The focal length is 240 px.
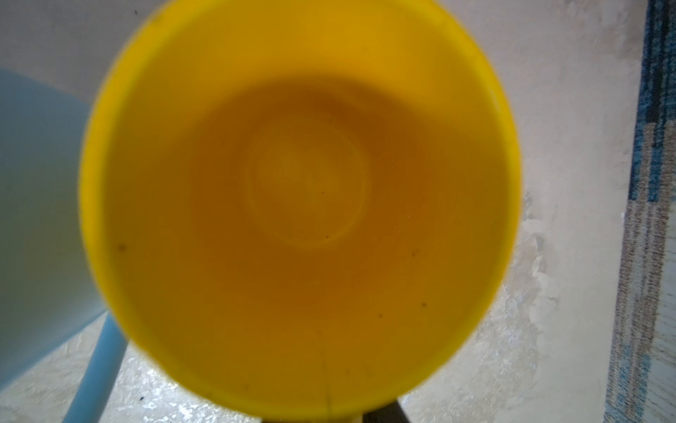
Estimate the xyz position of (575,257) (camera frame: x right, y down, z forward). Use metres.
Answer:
(0.183, 0.035, 0.180)

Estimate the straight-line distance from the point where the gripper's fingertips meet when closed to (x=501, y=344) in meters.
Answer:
0.161

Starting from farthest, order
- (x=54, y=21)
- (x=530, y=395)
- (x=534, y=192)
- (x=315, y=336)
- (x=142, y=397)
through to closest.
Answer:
(x=530, y=395), (x=534, y=192), (x=142, y=397), (x=54, y=21), (x=315, y=336)

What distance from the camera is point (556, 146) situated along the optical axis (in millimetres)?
166

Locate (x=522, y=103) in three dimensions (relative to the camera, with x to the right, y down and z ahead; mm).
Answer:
(125, -65, 158)

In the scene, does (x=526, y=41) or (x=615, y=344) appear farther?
(x=615, y=344)

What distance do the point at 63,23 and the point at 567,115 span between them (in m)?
0.300

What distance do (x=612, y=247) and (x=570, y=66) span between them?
13.2cm

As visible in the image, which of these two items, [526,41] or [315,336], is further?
[526,41]

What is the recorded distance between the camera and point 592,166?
0.565 feet

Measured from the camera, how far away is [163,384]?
14.8 centimetres

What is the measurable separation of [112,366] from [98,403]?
0.012 metres

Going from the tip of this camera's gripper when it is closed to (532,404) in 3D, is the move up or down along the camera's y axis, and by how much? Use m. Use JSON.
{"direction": "down", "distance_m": 0.098}

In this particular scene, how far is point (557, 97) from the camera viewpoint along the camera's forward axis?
0.161m

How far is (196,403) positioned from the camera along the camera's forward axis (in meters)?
0.152

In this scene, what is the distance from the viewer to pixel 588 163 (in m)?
0.171

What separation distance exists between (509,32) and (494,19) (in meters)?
0.013

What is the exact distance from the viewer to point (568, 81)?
0.161m

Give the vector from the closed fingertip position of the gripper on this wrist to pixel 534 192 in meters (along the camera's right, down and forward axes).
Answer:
(0.143, -0.061, 0.074)

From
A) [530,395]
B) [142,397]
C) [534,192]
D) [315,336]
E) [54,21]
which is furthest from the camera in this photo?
[530,395]

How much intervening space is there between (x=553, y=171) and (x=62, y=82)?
29.9 cm

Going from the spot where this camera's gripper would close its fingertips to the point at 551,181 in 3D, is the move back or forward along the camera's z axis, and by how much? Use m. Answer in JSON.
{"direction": "forward", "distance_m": 0.074}

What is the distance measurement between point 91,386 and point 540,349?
0.275 m

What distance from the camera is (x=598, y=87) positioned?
0.541 ft

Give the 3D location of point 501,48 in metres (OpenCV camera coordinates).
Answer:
(0.107, -0.095, 0.151)

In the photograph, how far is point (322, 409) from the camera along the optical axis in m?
0.051

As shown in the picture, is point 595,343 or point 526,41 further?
point 595,343
